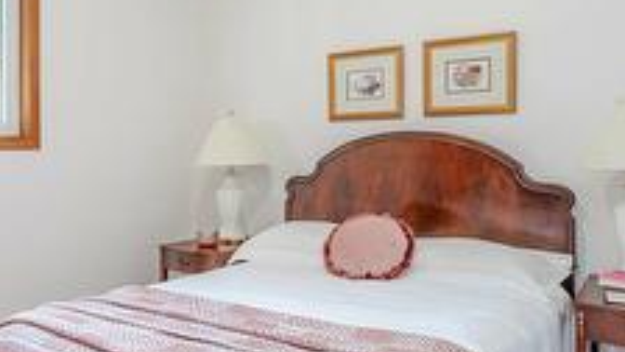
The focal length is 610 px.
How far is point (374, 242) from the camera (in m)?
2.408
